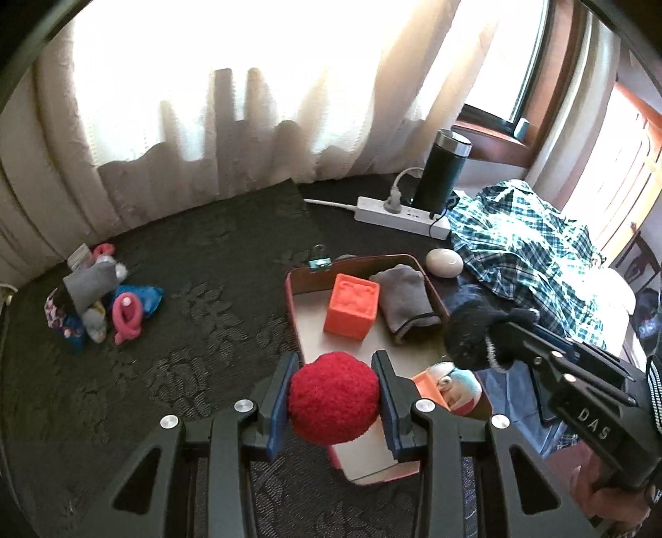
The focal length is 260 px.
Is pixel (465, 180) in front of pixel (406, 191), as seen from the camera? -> Nope
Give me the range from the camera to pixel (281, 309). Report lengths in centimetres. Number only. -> 32.4
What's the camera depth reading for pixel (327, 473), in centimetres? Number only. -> 21.4
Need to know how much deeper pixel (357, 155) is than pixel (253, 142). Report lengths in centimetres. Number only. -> 6.7
